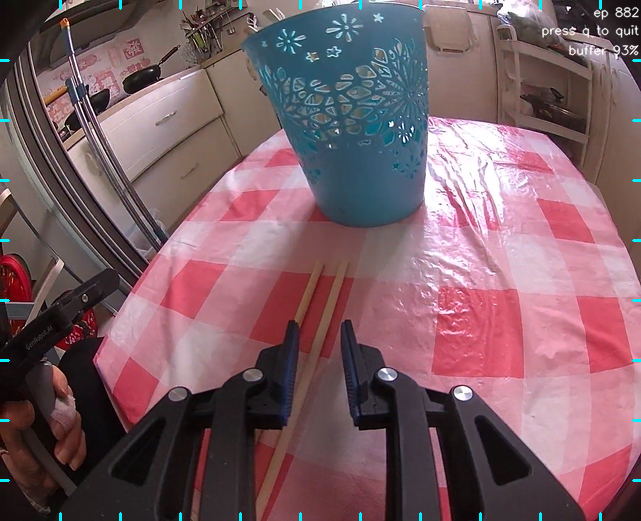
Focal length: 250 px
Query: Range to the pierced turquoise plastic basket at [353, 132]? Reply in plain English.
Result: The depth is 5.0 inches.
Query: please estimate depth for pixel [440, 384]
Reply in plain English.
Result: Pixel [440, 384] sits about 4.0 inches away.
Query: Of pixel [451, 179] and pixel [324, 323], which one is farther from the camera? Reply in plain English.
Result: Pixel [451, 179] is farther.
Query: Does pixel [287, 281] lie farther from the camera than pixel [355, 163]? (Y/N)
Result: Y
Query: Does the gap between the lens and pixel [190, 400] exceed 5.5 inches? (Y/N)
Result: N
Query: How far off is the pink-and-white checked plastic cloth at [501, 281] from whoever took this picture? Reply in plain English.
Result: 5.0 inches, roughly.
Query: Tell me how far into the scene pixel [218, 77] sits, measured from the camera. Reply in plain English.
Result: I'd estimate 39.1 inches.
